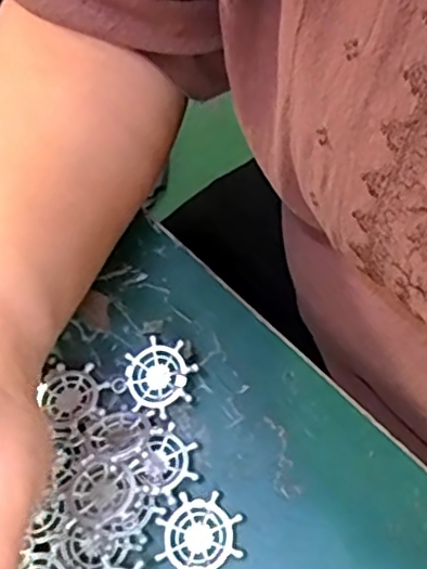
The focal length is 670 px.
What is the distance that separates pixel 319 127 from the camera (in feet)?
0.77

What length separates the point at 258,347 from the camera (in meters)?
0.29

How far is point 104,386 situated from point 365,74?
0.534ft

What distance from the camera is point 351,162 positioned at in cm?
22.8

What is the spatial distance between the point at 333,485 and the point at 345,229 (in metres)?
0.10

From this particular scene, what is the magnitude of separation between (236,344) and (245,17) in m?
0.13

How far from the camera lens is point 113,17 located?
0.28m

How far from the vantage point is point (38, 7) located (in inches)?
11.31

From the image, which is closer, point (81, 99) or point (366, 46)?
point (366, 46)

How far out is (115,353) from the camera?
294 mm

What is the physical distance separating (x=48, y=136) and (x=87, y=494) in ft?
0.45

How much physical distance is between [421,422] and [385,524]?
0.253 feet

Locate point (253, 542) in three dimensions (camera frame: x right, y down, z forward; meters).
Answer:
(0.015, 0.096, 0.256)

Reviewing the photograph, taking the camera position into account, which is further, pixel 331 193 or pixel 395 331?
pixel 395 331

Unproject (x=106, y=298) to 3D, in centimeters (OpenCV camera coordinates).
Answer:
(-4.7, 0.6, 30.4)

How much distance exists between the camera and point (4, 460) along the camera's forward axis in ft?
0.65

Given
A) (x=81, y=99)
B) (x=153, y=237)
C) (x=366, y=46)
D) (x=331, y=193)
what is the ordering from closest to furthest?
1. (x=366, y=46)
2. (x=331, y=193)
3. (x=81, y=99)
4. (x=153, y=237)

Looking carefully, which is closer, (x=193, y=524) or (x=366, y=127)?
(x=366, y=127)

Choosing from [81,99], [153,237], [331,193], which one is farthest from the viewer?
[153,237]

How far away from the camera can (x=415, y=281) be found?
232mm

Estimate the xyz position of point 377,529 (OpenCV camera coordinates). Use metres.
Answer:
(0.062, 0.092, 0.252)

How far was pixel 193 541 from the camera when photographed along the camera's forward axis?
0.842 ft

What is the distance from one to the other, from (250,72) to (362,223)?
78mm
